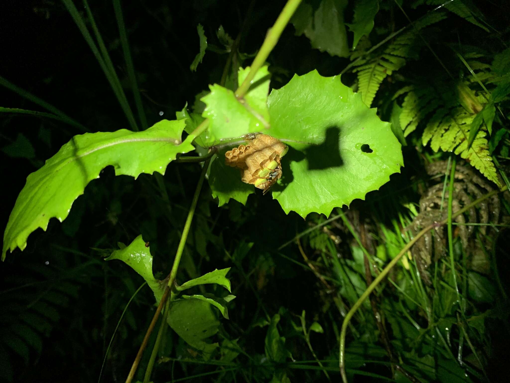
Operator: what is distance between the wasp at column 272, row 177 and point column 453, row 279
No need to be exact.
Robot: Around 7 in.
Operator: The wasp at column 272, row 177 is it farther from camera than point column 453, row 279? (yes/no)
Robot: No.
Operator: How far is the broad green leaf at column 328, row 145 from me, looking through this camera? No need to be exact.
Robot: Around 8 in.
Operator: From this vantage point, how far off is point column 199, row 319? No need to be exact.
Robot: Around 9 in.
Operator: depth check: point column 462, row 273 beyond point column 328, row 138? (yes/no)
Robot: Yes.
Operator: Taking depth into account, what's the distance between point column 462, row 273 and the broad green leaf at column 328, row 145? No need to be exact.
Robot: Around 6 in.
